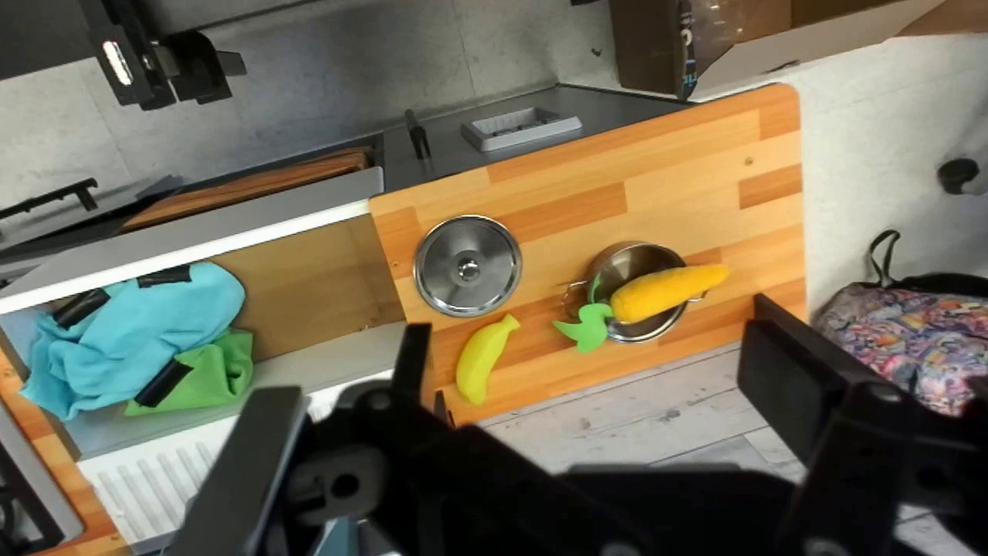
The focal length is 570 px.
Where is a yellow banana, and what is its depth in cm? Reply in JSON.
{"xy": [483, 362], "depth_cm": 52.8}
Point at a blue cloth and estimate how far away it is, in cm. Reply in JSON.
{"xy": [115, 339], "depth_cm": 50.7}
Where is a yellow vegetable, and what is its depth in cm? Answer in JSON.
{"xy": [666, 291], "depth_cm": 49.7}
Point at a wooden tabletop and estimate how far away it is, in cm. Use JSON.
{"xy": [680, 186], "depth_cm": 52.1}
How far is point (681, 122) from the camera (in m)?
0.496
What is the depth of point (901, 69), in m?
1.105
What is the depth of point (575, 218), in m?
0.518
